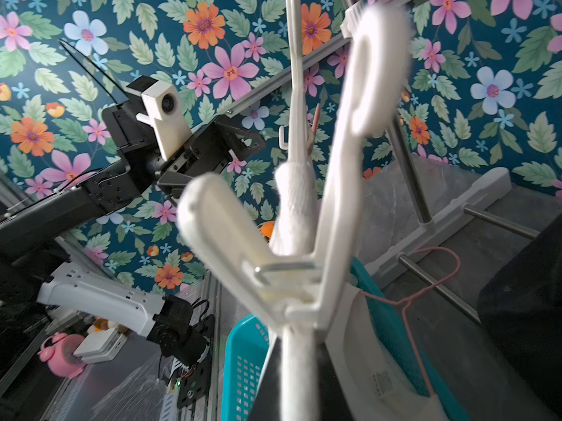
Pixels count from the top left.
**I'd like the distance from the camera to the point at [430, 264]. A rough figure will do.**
Roughly 46cm from the viewpoint.

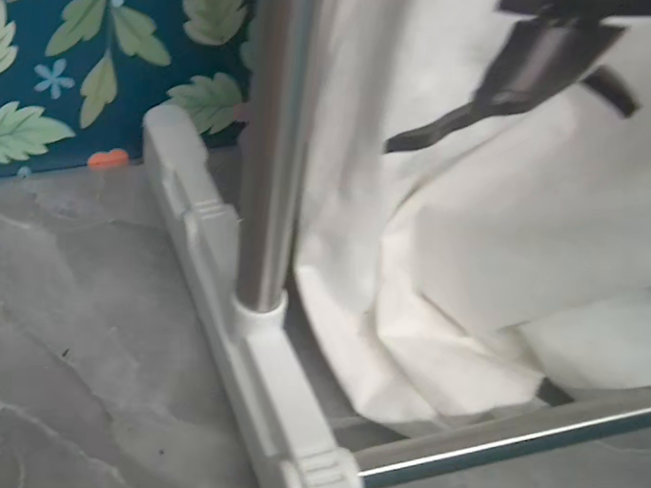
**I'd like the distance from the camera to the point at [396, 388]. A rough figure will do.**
Roughly 36cm from the viewpoint.

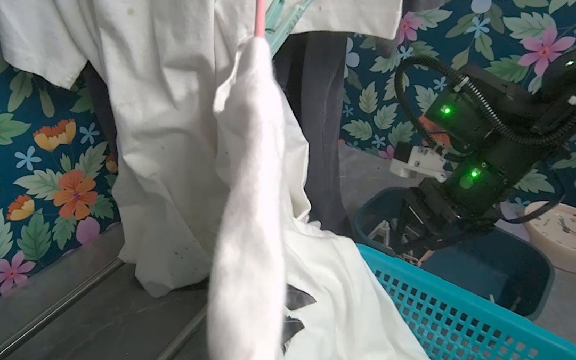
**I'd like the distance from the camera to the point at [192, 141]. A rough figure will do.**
Roughly 37cm from the viewpoint.

